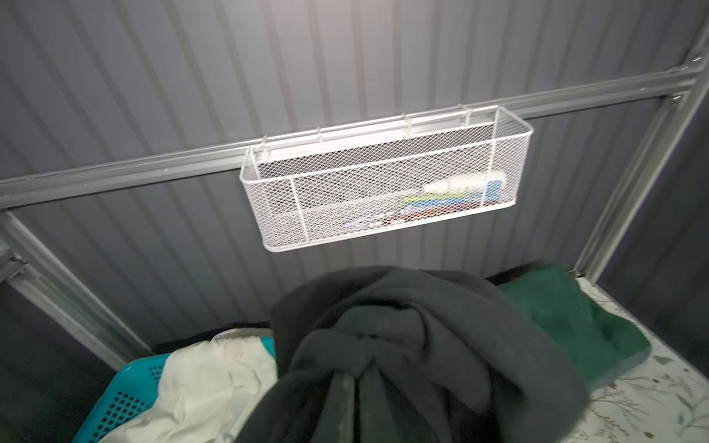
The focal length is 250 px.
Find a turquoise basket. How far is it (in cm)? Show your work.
Position in the image: (129, 395)
Endpoints: (106, 388), (141, 412)
Size in the image = sqrt((141 - 106)^2 + (412 - 388)^2) = 42 px
Actual size: about 8.5 cm
Distance = focal length * actual size / size in the image = 250 * 8.5 / 42 = 50.6 cm
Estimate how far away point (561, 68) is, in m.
0.41
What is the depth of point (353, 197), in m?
0.35
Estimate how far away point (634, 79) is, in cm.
43.9
